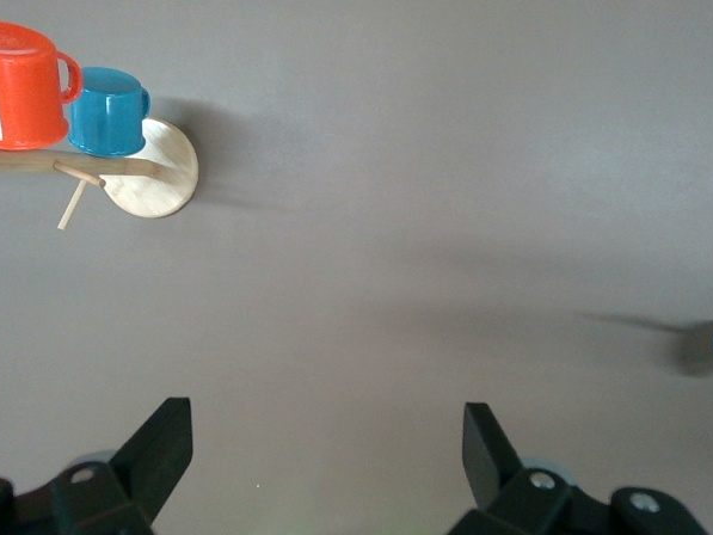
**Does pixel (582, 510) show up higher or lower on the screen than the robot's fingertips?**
lower

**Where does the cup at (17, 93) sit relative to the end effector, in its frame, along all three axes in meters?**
left 0.235 m, then up 0.162 m, then forward 0.181 m

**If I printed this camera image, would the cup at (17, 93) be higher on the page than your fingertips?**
yes

